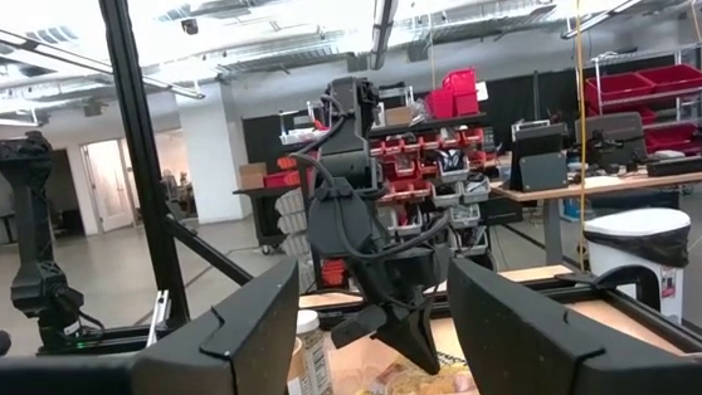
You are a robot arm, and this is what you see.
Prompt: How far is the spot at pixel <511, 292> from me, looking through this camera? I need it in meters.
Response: around 0.08 meters

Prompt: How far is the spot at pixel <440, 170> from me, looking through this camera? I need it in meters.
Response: around 2.29 meters

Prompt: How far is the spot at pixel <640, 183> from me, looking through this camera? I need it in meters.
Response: around 2.19 meters

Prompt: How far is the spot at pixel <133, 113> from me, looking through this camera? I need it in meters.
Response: around 0.65 meters

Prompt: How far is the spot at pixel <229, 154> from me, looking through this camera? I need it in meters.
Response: around 5.27 meters

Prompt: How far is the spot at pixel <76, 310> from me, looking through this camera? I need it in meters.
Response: around 0.76 meters

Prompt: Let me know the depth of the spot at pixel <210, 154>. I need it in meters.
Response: around 5.25 meters

